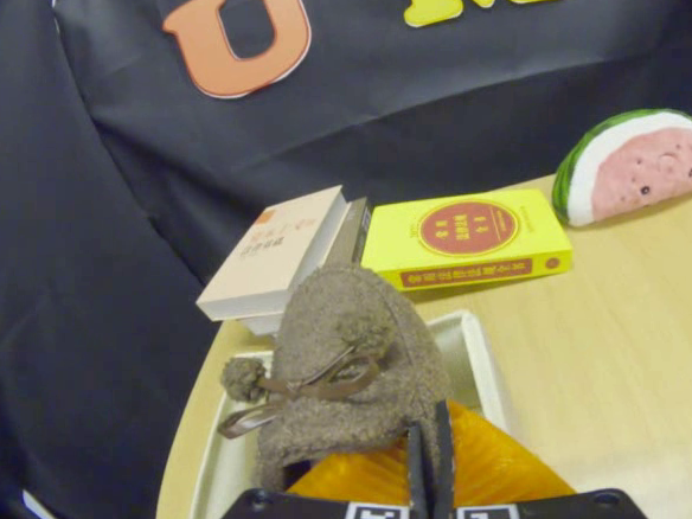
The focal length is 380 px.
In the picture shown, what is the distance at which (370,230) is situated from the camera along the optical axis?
530 mm

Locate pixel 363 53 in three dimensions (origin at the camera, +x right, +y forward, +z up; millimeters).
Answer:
(8, 636, 448)

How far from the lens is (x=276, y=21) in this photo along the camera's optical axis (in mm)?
614

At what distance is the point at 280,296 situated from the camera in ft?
1.485

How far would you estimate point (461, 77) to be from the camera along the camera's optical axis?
24.90 inches

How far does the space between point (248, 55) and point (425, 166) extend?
47.2 centimetres

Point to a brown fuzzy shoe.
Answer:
(346,360)

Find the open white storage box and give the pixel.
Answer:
(488,360)

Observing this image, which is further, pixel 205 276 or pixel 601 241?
pixel 205 276

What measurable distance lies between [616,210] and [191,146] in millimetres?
852

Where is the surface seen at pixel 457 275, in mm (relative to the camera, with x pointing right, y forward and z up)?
(133, 446, -23)

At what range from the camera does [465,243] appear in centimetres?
45.4

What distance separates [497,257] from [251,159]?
598 millimetres

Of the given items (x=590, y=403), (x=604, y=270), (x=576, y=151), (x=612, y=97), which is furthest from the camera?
(x=612, y=97)

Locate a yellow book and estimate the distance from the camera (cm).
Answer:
[468, 238], 46.1 cm

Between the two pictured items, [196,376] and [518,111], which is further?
[196,376]

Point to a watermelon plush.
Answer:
(642, 164)

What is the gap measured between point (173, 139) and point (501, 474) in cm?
91.6

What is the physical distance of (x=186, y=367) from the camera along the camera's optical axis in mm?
911

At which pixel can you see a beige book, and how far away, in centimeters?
(274, 252), 52.1 centimeters

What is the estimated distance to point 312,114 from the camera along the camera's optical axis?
2.377 feet

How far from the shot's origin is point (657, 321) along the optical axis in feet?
0.992
